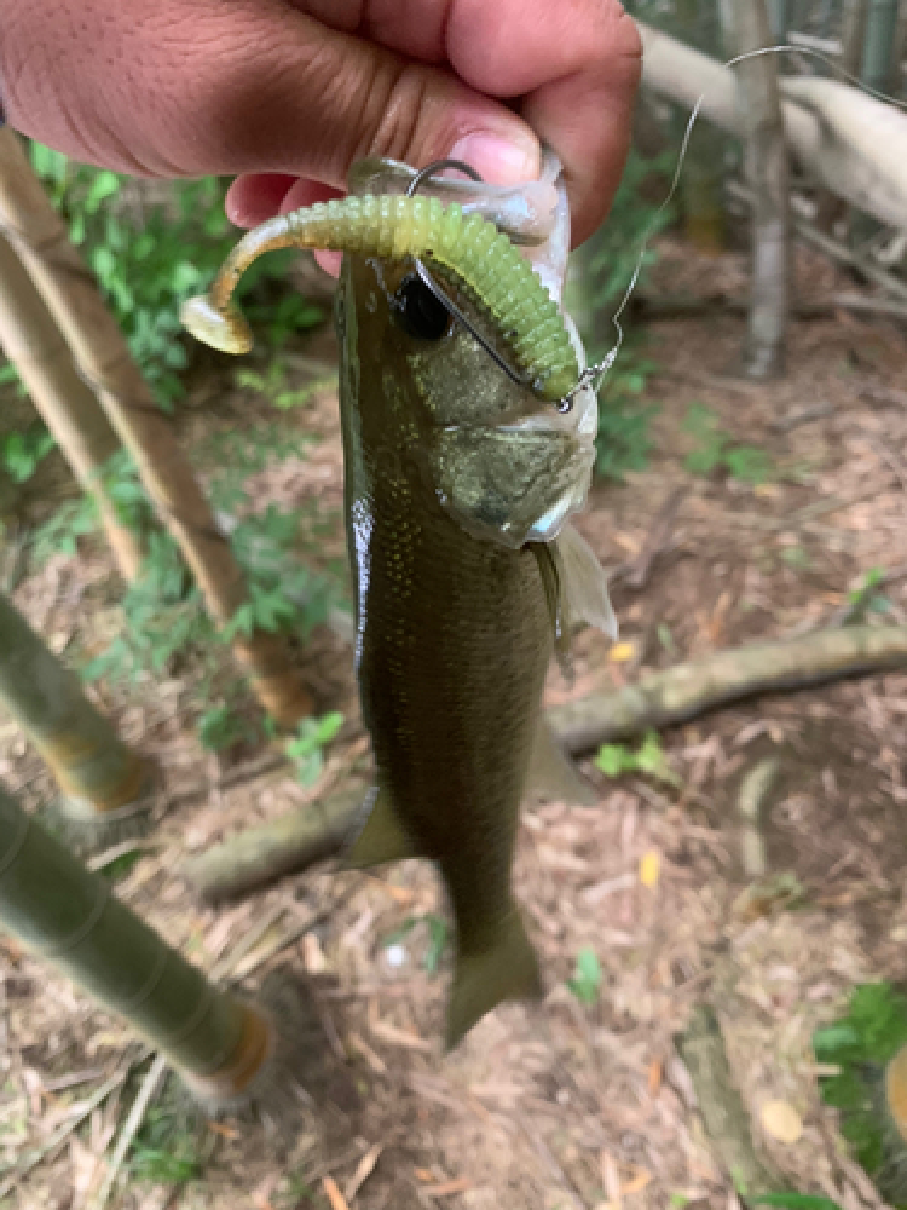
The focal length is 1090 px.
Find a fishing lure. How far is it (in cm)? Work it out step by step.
Position in the image: (409, 240)
Edge pixels: (235, 250), (559, 308)
Span in the image = √((559 − 235)² + (308 − 250)²) = 329 px
Physical span ≈ 6.1 cm
Depth = focal length × physical span / span in the image = 1090 × 6.1 / 329 = 20.2 cm
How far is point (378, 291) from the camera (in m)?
0.220
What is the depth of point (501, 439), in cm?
22.6
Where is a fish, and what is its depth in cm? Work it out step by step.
Position in the image: (453, 526)
Edge pixels: (431, 177), (489, 1005)
Span in the image = √((489 − 431)² + (1005 − 177)²) = 830 px
Physical span ≈ 18.4 cm
Depth = focal length × physical span / span in the image = 1090 × 18.4 / 830 = 24.2 cm
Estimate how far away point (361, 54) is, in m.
0.243
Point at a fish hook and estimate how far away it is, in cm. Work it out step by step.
Position in the image: (441, 289)
Edge pixels: (426, 168), (518, 385)
Span in the image = √((518 − 426)² + (385 − 168)²) = 236 px
Physical span ≈ 4.6 cm
Depth = focal length × physical span / span in the image = 1090 × 4.6 / 236 = 21.2 cm
